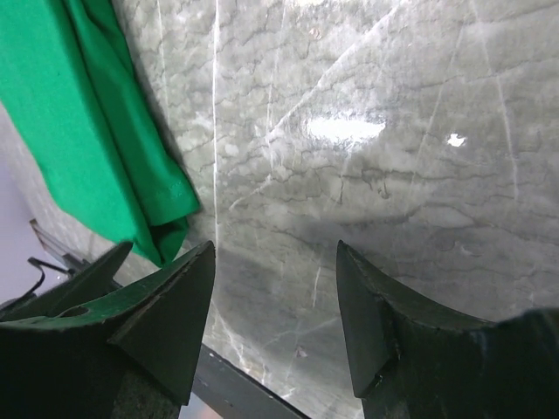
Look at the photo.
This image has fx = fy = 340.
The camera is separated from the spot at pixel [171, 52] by 169 mm.
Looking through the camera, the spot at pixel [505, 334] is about 38 mm away.
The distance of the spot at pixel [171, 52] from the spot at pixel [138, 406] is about 154 mm.
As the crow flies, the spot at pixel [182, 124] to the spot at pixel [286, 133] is 75 mm.
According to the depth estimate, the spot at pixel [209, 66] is 156 mm from the camera.
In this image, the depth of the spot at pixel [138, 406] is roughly 77 mm.
